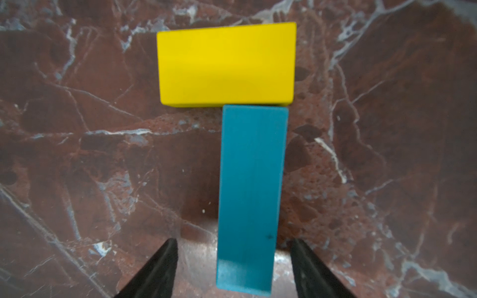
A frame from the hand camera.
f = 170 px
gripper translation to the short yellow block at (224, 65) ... Left 0 cm, up 9 cm, forward 2 cm.
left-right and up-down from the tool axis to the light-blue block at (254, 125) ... Right 1 cm, up 6 cm.
